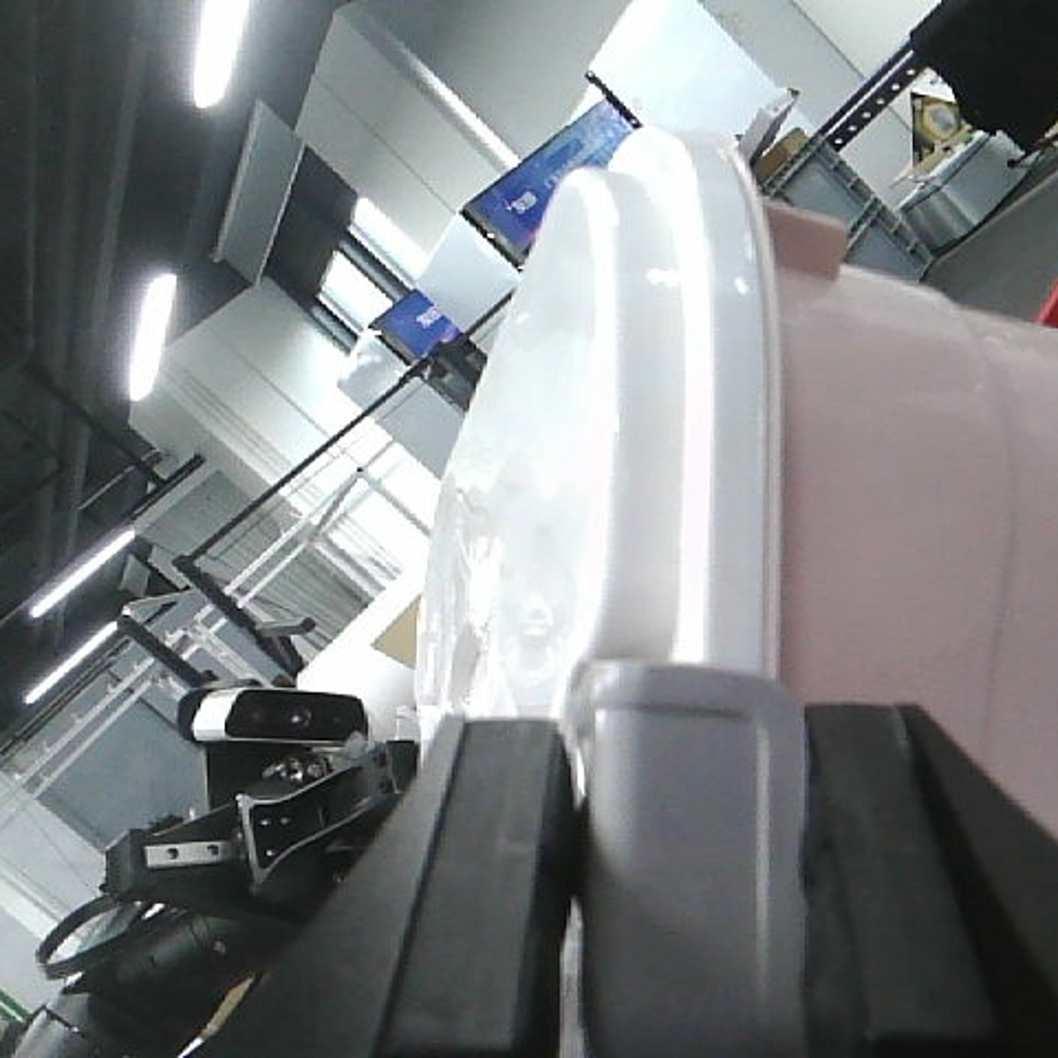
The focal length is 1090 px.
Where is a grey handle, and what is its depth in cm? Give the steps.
Location: (691, 862)
Endpoints: (585, 859), (801, 859)
Apparent span = 801 - 585 = 216 px
Real span: about 1.9 cm
Distance from the camera = focal length * real span / apparent span = 1090 * 1.9 / 216 = 9.6 cm
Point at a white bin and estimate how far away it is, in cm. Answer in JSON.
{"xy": [1021, 574], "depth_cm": 14.4}
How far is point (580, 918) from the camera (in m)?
0.097
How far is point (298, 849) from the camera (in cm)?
40.0
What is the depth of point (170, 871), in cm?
40.3
